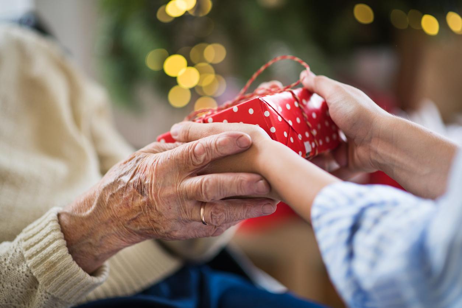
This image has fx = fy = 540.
Say the depth of the ribbed sweater cuff at [56, 261].
Options: 25cm | 14cm | 7cm | 46cm
Answer: 46cm
